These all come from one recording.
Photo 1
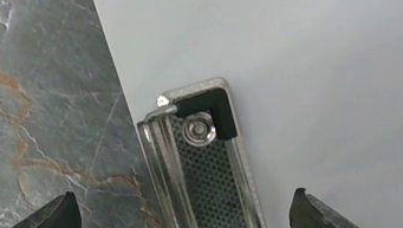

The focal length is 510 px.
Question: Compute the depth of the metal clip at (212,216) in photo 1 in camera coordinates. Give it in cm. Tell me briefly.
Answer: It's 16.0 cm away.

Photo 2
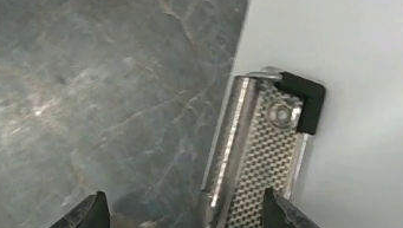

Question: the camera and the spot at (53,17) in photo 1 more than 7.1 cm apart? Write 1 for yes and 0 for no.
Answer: 1

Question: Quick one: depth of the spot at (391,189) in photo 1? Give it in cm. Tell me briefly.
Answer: Somewhere near 16.5 cm.

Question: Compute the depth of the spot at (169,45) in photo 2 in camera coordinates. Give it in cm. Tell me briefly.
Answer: 16.5 cm from the camera.

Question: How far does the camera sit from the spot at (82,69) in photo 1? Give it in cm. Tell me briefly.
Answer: The camera is 15.5 cm from the spot at (82,69) in photo 1.

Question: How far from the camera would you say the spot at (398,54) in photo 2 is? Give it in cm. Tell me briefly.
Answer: 16.7 cm.

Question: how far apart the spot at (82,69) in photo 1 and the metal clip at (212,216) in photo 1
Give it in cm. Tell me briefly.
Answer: My estimate is 6.1 cm.

